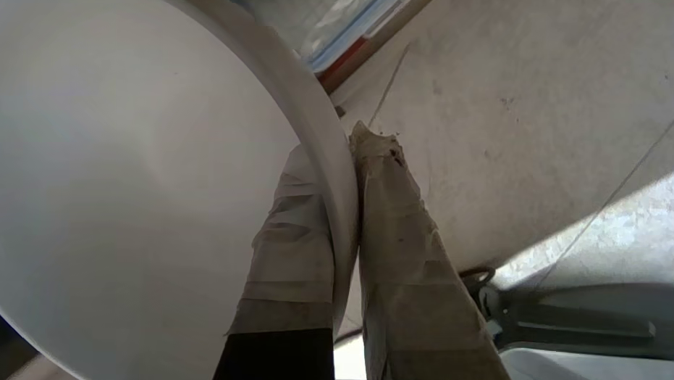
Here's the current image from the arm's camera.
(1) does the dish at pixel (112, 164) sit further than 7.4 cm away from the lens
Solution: Yes
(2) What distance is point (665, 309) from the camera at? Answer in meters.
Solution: The depth is 0.546 m.
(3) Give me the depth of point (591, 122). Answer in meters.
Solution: 0.622 m.
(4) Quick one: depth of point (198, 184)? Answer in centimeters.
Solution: Point (198, 184) sits about 15.1 cm away.
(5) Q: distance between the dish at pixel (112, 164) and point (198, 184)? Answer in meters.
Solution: It's about 0.028 m.
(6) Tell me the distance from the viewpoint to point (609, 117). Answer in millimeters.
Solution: 612 mm or so.
